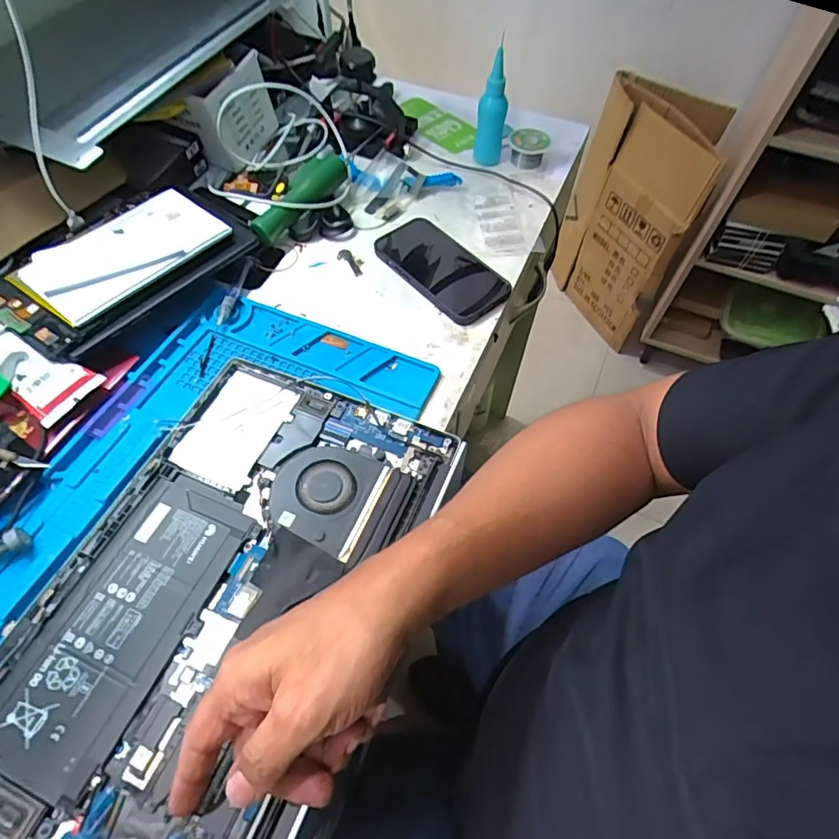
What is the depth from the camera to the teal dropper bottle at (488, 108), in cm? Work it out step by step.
Edges: (503, 34), (482, 165)
Physical span across the view ≈ 15.2 cm
Span in pixels = √((503 − 482)² + (165 − 34)²) = 133 px
Focal length ≈ 510 px
Depth = focal length × physical span / span in pixels = 510 × 15.2 / 133 = 58.3 cm
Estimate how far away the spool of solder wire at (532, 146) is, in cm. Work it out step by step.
Edges: (529, 127), (529, 170)
Physical span across the view ≈ 5.1 cm
Span in pixels = 170 − 127 = 43 px
Depth = focal length × physical span / span in pixels = 510 × 5.1 / 43 = 60.5 cm
